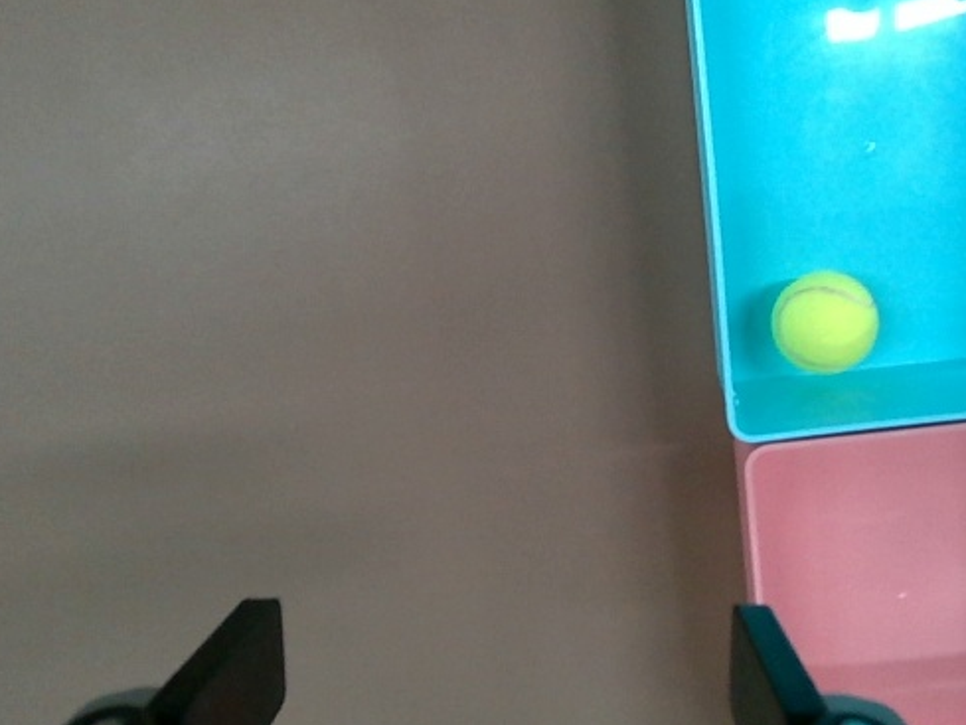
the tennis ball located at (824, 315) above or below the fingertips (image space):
above
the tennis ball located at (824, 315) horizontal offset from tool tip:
0.175 metres right
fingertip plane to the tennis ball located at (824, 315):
0.313 metres
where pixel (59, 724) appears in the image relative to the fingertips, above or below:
below
